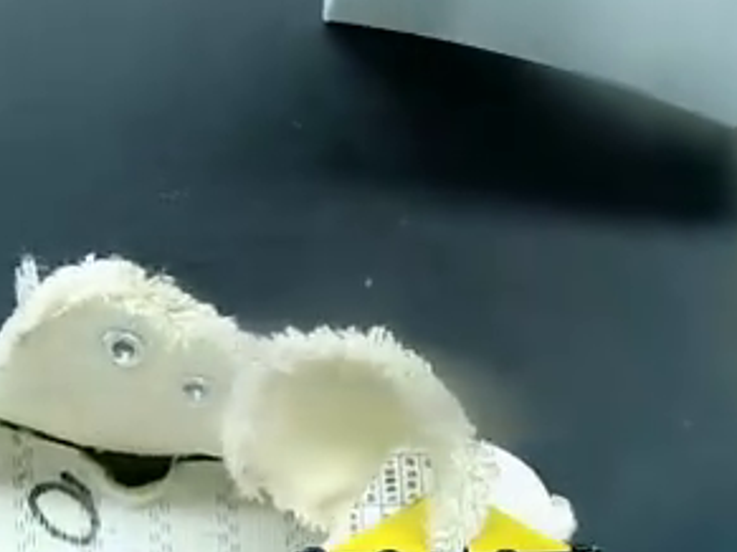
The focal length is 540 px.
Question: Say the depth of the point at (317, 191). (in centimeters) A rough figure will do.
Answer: The depth is 21 centimeters.

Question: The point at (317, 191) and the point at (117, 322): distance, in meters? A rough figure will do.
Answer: Roughly 0.12 meters.

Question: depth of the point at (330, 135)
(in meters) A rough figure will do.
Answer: About 0.21 meters.

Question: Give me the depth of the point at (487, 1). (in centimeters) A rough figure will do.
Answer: Depth: 21 centimeters.

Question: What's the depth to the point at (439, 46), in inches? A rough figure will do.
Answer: That's 9 inches.

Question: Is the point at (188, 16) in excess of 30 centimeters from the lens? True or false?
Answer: false

